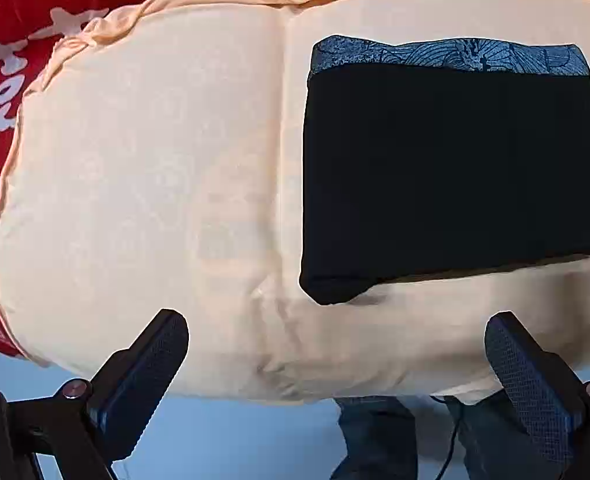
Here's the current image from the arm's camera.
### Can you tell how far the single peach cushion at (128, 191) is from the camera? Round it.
Approximately 0.36 metres.

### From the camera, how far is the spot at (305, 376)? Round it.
Approximately 0.34 metres.

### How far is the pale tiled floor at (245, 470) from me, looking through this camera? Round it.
Approximately 0.79 metres.

